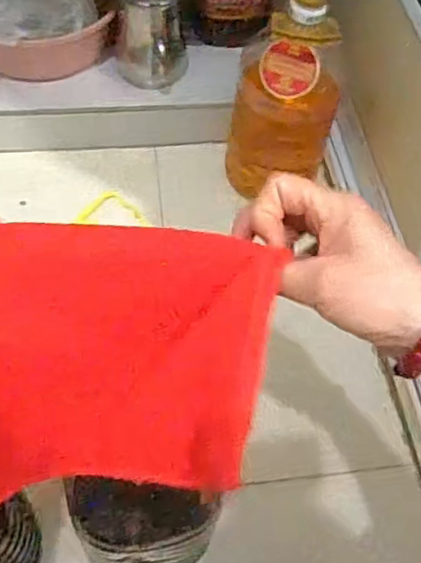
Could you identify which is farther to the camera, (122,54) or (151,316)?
(122,54)

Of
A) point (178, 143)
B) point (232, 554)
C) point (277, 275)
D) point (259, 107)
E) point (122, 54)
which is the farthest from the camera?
point (178, 143)

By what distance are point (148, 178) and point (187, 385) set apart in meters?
0.752

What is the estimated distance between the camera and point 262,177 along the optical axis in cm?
91.1

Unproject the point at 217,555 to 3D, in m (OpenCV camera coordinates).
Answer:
(0.009, 0.310, 0.733)

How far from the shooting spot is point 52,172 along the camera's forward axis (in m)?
1.041

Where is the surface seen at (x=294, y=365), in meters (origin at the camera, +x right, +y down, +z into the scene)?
(0.112, 0.110, 0.820)

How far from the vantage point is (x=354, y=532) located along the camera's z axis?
737 mm

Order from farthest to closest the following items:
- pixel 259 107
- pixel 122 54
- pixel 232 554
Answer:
pixel 122 54, pixel 259 107, pixel 232 554

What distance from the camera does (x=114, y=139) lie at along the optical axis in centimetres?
106.4

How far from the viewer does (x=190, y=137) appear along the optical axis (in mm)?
1090

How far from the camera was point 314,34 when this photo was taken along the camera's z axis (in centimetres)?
74.3

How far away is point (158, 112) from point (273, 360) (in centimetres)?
50.6

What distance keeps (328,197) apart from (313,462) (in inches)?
20.71

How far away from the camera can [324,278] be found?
0.314 m

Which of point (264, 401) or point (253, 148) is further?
point (253, 148)

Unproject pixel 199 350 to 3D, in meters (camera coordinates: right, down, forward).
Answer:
(-0.005, 0.036, 0.328)

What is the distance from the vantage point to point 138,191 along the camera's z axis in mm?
1022

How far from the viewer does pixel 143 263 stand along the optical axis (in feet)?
1.070

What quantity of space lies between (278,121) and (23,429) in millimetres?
644

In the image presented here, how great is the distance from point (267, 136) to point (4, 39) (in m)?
0.417

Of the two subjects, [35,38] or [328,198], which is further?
[35,38]

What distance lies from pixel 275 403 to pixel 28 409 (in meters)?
0.517
